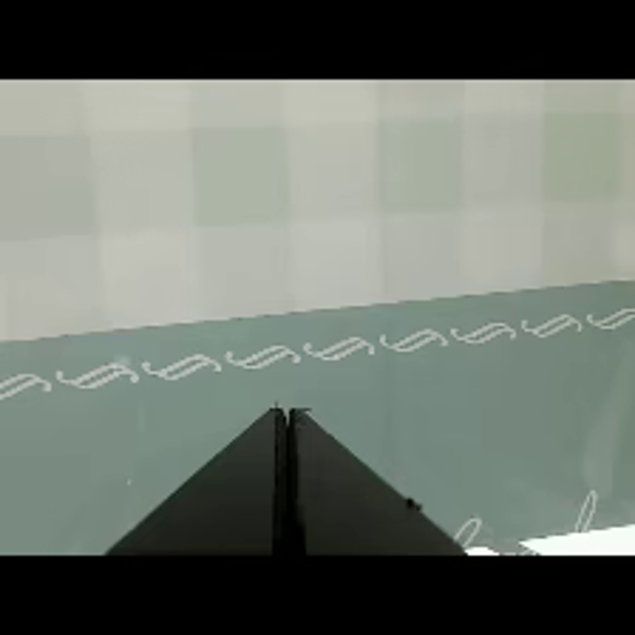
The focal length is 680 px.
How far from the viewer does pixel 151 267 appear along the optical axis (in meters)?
0.280

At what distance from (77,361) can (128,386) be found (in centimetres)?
2.3

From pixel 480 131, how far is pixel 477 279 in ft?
0.215

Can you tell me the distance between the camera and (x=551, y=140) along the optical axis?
0.309 m

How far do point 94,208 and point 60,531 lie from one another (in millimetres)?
137

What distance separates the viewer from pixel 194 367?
0.953 feet

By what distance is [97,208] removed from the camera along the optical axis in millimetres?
271

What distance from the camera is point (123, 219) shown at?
0.899ft

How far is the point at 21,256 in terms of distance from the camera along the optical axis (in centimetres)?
26.8

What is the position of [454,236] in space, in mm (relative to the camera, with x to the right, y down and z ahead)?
(71, -41, 307)

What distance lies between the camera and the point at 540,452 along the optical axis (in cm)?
33.5

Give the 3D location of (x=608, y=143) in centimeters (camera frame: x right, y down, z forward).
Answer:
(14.4, -8.6, 31.5)

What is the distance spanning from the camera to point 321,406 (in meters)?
0.306

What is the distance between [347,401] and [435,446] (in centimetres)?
5.0

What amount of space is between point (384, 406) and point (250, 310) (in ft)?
0.252

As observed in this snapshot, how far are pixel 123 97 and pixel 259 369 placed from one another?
4.88 inches

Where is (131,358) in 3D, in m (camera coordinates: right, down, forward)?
(-0.069, 0.013, 0.284)

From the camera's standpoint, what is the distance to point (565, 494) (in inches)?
13.47
